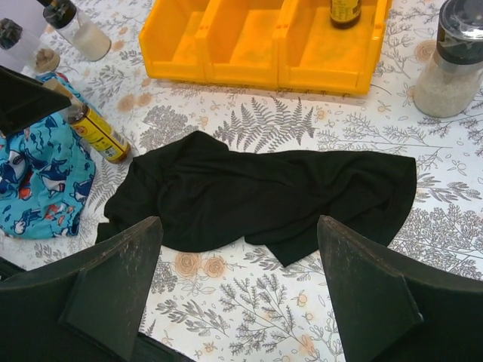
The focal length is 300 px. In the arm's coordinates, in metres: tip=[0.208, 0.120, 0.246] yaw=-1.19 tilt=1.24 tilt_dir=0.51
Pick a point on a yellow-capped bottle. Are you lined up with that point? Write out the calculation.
Yellow-capped bottle: pixel (344, 10)
Spot straight below the gripper: (307, 263)
Gap right in the image ≈ 0.082 m
Gap up in the image ≈ 0.339 m
Image right, in the arm's axes = (cos(yaw), sin(yaw)) = (cos(-1.19), sin(-1.19)) = (0.372, -0.928)
Image up, in the arm's axes = (-sin(yaw), cos(yaw)) = (0.928, 0.372)
Move = gap right × image right + gap up × image up = 0.082 × (0.372, -0.928) + 0.339 × (0.928, 0.372) = (0.345, 0.050) m
Goal = tip + move = (0.208, 0.120) + (0.345, 0.050) = (0.553, 0.170) m
Length of the move = √(0.345² + 0.050²) = 0.349 m
Lined up (within 0.02 m)? 0.349 ≥ 0.02, so no
